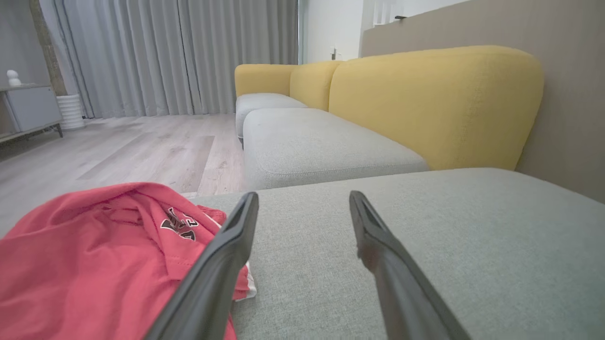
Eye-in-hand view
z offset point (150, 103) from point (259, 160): 2.43 m
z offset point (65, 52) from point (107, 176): 1.26 m
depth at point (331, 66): 1.63 m
